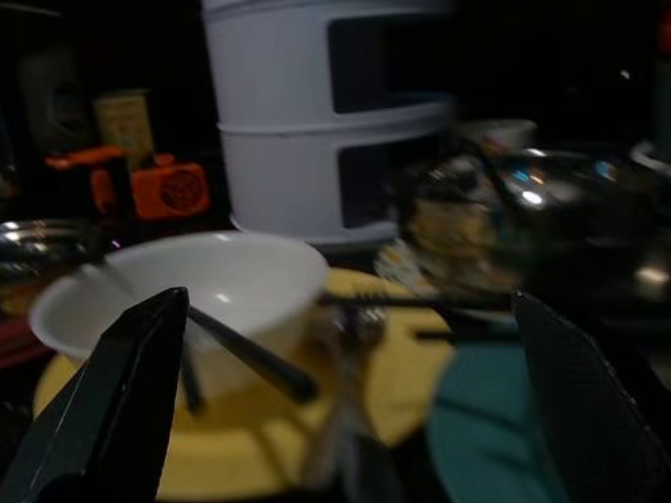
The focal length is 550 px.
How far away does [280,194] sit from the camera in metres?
0.485

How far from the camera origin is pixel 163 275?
35.6cm

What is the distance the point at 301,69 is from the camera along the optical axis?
0.442 metres

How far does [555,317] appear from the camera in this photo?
94mm

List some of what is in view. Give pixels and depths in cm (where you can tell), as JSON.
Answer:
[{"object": "white bowl", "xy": [226, 280]}, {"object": "spoon", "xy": [360, 475], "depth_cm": 20.8}, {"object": "teal plate", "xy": [507, 475], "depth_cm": 20.0}, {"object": "yellow plate", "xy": [278, 436], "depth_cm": 23.9}]

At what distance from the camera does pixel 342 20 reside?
0.433 meters

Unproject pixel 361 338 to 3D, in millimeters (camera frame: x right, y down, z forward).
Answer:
(15, 47, 303)

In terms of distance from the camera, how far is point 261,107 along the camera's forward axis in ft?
1.539

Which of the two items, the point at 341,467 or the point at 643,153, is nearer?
the point at 341,467

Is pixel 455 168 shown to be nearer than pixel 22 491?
No

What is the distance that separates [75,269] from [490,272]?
264 millimetres

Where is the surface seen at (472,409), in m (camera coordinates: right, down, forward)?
(0.058, 0.066, 0.235)

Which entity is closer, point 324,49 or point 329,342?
point 329,342

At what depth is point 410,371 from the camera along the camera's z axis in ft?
0.887

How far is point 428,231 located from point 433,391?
0.469 ft

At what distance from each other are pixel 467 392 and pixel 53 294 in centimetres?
22.1

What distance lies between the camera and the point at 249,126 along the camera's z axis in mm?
483

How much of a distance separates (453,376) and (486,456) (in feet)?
0.171
